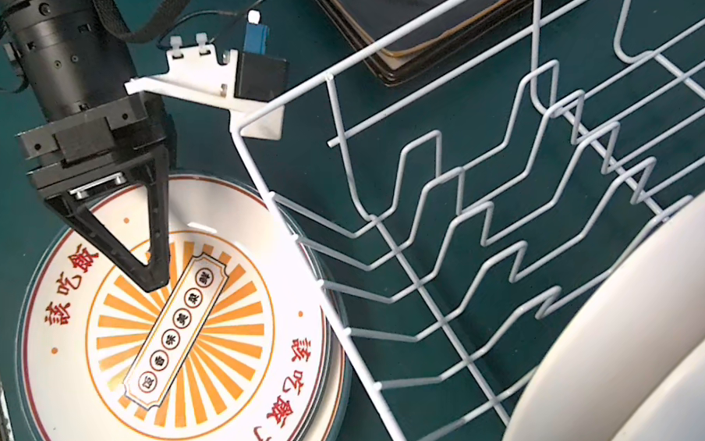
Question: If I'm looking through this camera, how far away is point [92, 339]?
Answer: approximately 34.0 centimetres

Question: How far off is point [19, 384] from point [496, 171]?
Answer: approximately 35.0 centimetres

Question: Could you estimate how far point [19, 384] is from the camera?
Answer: approximately 32.9 centimetres

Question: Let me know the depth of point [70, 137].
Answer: approximately 25.8 centimetres

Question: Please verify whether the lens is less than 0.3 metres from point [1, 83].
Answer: nope

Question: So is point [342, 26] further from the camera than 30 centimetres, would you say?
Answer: yep

